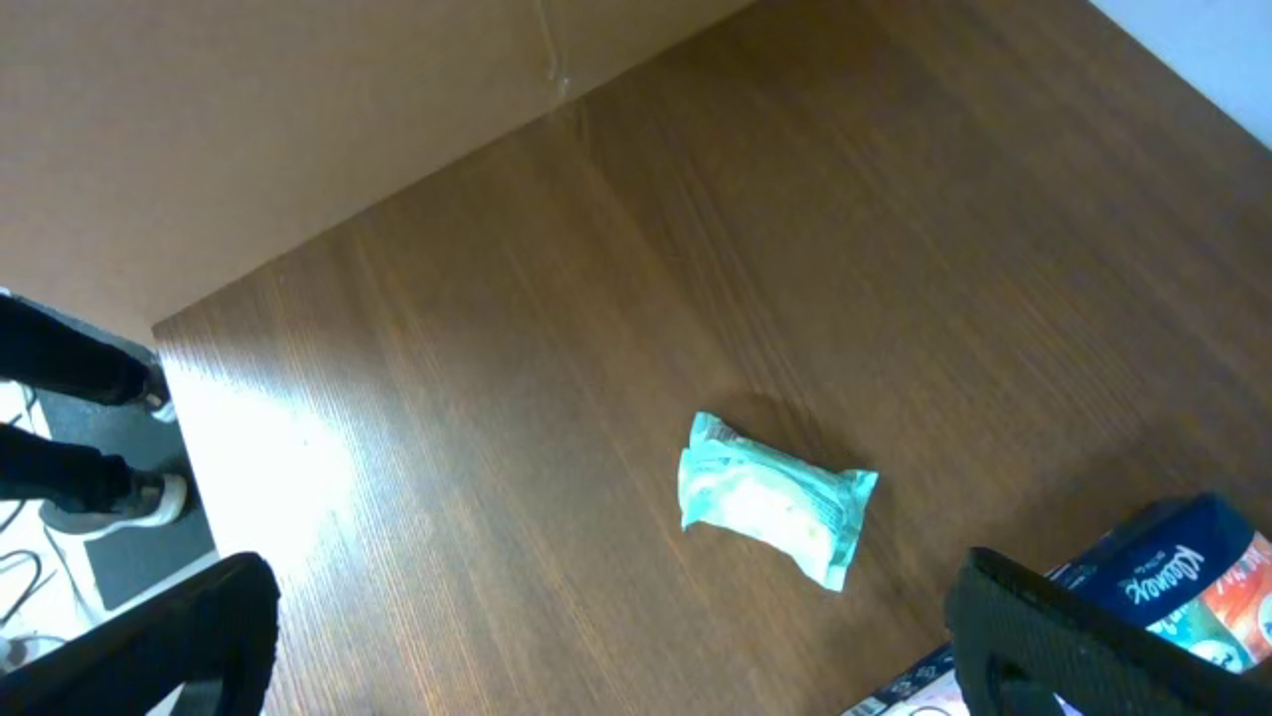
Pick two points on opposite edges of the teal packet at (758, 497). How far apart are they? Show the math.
Physical size ≈ 11.3 cm
Opposite edges: (680, 470), (858, 532)
Size in pixels = √((858 − 680)² + (532 − 470)²) = 188 px
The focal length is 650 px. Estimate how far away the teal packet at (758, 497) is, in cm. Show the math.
Depth = focal length × physical size / size in pixels = 650 × 11.3 / 188 = 39.1 cm
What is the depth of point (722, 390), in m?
0.454
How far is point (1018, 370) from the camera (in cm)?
43.6
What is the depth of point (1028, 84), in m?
0.513
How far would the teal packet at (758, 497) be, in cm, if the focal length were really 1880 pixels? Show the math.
Depth = focal length × physical size / size in pixels = 1880 × 11.3 / 188 = 113.0 cm
